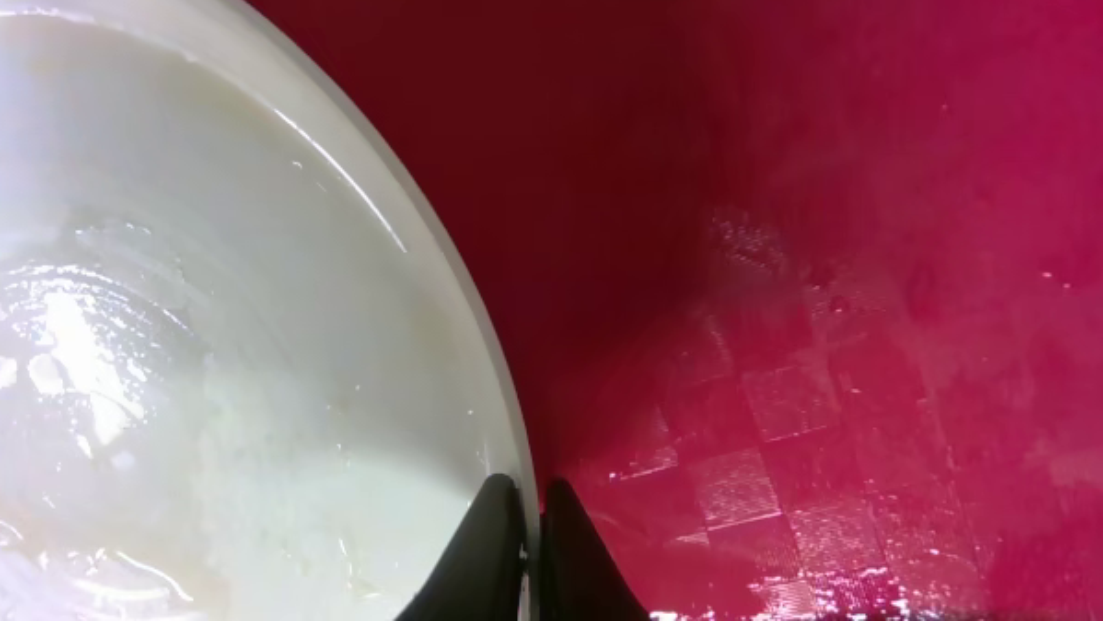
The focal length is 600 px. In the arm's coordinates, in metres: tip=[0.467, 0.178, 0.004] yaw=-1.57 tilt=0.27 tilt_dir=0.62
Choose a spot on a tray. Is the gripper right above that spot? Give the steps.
Tray: at (864, 234)
Where the gripper would land: (532, 483)
Gap right in the picture ≈ 0.048 m
Gap up in the picture ≈ 0.044 m
Picture right, in the arm's axes = (cos(yaw), sin(yaw)) = (cos(-1.57), sin(-1.57)) = (0.001, -1.000)
Picture up, in the arm's axes = (-sin(yaw), cos(yaw)) = (1.000, 0.001)
Move = gap right · picture right + gap up · picture up = 0.048 · (0.001, -1.000) + 0.044 · (1.000, 0.001) = (0.044, -0.048) m
New position = tip + move = (0.467, 0.178) + (0.044, -0.048) = (0.511, 0.130) m
Length of the move = √(0.044² + (-0.048)²) = 0.065 m
Lined up (within 0.02 m)? 0.065 ≥ 0.02, so no
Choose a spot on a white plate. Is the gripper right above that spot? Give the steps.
White plate: at (166, 328)
Where the gripper would land: (532, 483)
Gap right in the picture ≈ -0.067 m
Gap up in the picture ≈ 0.024 m
Picture right, in the arm's axes = (cos(yaw), sin(yaw)) = (cos(-1.57), sin(-1.57)) = (0.001, -1.000)
Picture up, in the arm's axes = (-sin(yaw), cos(yaw)) = (1.000, 0.001)
Move = gap right · picture right + gap up · picture up = -0.067 · (0.001, -1.000) + 0.024 · (1.000, 0.001) = (0.024, 0.067) m
New position = tip + move = (0.467, 0.178) + (0.024, 0.067) = (0.491, 0.245) m
Length of the move = √(0.024² + 0.067²) = 0.071 m
Lined up (within 0.02 m)? 0.071 ≥ 0.02, so no
